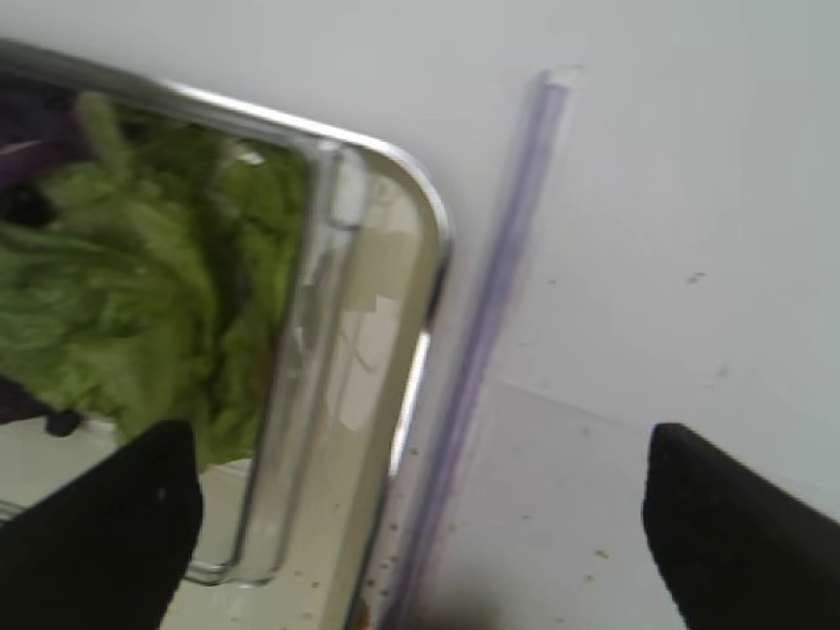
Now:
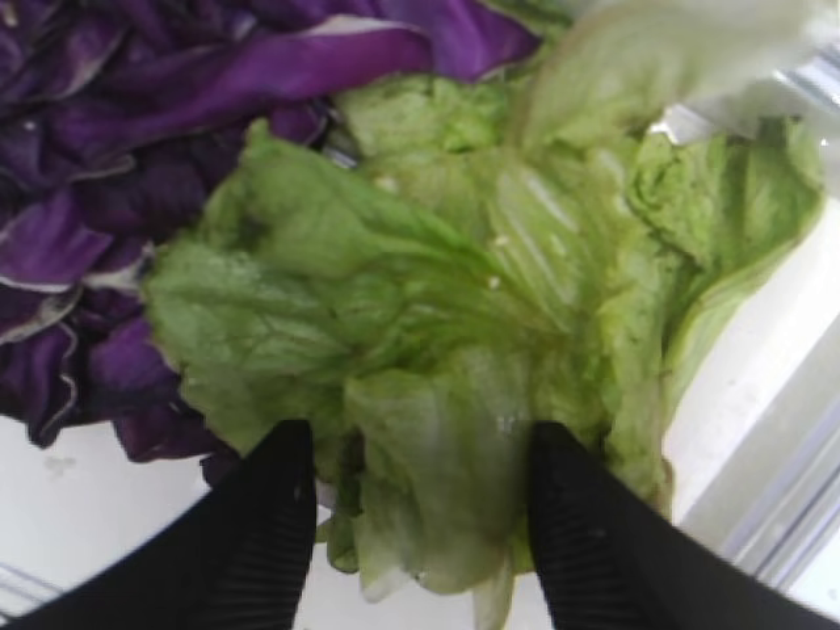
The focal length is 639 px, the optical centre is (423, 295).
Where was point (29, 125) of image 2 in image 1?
out of view
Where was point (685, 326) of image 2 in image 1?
[273, 273]
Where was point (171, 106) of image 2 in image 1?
out of view
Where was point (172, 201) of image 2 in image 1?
out of view
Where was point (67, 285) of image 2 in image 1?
out of view
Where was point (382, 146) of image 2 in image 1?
[66, 206]
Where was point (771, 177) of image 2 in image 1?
[288, 174]
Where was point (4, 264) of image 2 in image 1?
out of view
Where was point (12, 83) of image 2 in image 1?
out of view
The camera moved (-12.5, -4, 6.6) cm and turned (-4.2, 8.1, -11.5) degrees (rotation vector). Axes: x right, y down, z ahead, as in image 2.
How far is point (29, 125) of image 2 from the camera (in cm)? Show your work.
In image 1: out of view, so can't triangulate
Depth ~ 11.5 cm
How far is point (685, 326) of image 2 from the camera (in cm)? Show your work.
In image 1: (273, 273)
Lens distortion: small
With the camera's turn undone = (273, 273) rotated by (4.2, -8.1, 11.5) degrees = (186, 184)
Disparity in x = 186 - 685 = -499 px
Pixels from centre = 186 - 423 = -237 px
Depth = (focal length * move right - pixels from centre * move ahead) / disparity = (639 * (-12.5) - (-237) * 6.6) / (-499) = (-7987.5 - (-1564.2)) / (-499) = -6423.3 / (-499) = 12.9 cm
